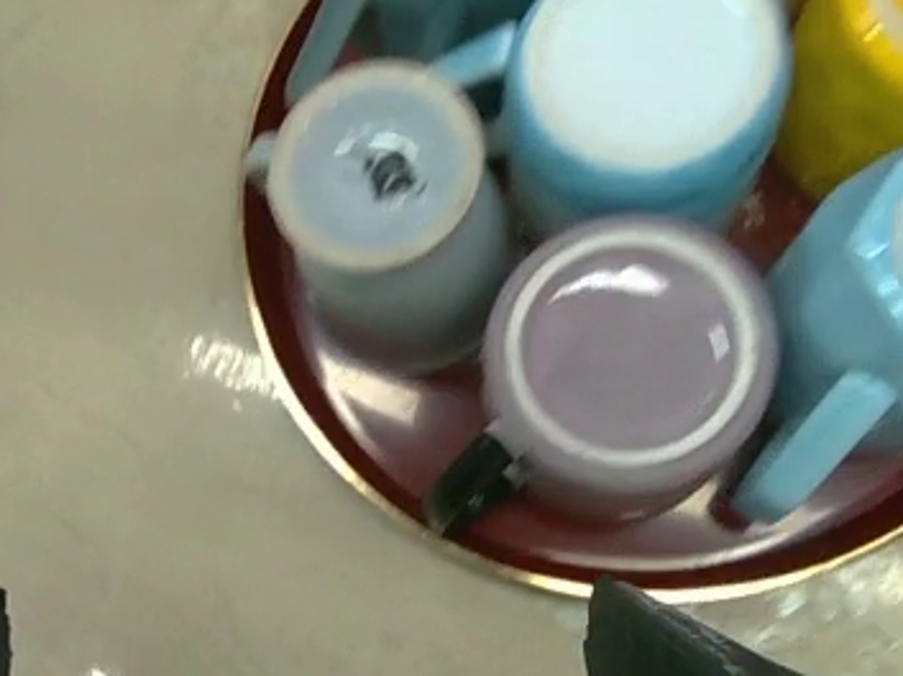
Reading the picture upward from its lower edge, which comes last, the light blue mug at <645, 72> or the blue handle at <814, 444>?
the light blue mug
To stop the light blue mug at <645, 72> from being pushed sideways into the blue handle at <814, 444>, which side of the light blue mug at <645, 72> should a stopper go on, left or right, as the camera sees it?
right
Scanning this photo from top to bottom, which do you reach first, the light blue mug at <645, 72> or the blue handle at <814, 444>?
the light blue mug
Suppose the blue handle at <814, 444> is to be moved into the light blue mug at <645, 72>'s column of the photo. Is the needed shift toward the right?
no
